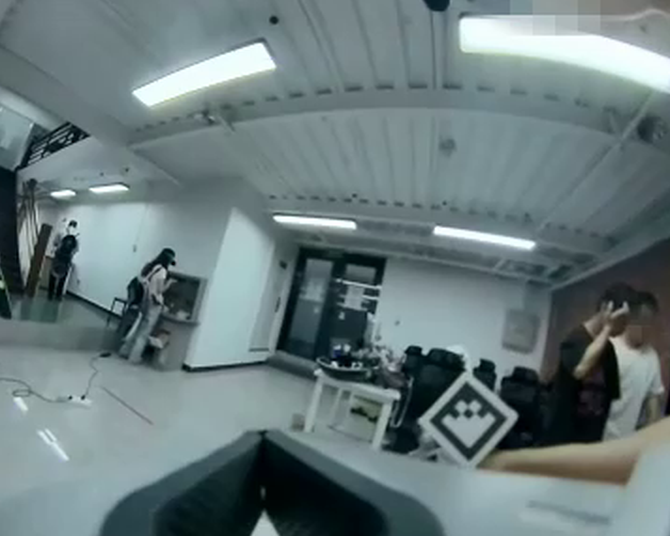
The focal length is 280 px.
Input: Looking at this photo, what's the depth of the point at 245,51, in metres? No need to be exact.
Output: 1.4 m.
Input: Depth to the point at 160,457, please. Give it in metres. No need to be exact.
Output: 1.3 m.
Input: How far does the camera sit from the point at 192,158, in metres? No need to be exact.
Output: 3.5 m.
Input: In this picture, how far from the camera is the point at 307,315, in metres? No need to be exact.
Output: 5.3 m.
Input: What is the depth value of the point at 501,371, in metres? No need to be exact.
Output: 4.8 m.
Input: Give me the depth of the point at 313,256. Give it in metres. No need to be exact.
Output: 5.5 m.
